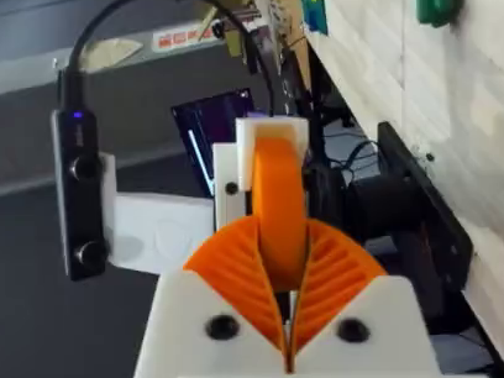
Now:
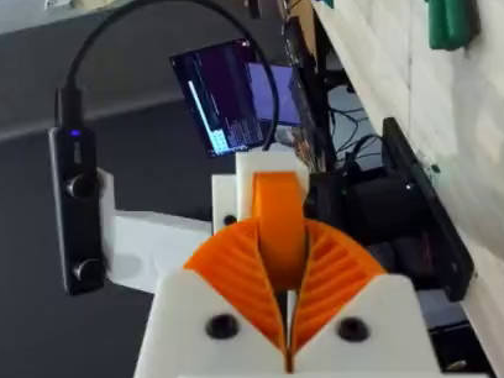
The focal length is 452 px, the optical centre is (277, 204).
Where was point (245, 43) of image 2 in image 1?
[243, 94]
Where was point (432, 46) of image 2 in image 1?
[420, 20]
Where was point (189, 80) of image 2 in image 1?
[190, 130]
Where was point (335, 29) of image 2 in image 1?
[329, 54]
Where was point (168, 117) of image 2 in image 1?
[170, 169]
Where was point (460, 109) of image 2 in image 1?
[450, 88]
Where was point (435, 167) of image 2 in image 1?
[429, 155]
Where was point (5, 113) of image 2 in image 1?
[7, 167]
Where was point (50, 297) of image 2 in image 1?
[41, 350]
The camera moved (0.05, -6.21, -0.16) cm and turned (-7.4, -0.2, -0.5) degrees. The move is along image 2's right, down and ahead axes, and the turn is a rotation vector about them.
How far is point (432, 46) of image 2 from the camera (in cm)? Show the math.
Match in image 1: (420, 20)
Lens distortion: small
Without the rotation = (420, 20) rotated by (7.4, 0.2, 0.5) degrees = (433, -51)
Shift in y = -51 - 46 = -97 px
Pixels from centre = -51 - 204 = -255 px
Depth = (focal length * move down - pixels from centre * move ahead) / shift = (452 * (-6.21) - (-255) * (-0.16)) / (-97) = (-2806.92 - 40.8) / (-97) = -2847.72 / (-97) = 29.4 cm
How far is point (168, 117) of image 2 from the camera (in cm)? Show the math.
Match in image 1: (170, 169)
Lens distortion: small
Without the rotation = (170, 169) rotated by (7.4, 0.2, 0.5) degrees = (170, 108)
Shift in y = 108 - 117 = -9 px, too small to triangulate
Depth by eye: about 374.8 cm
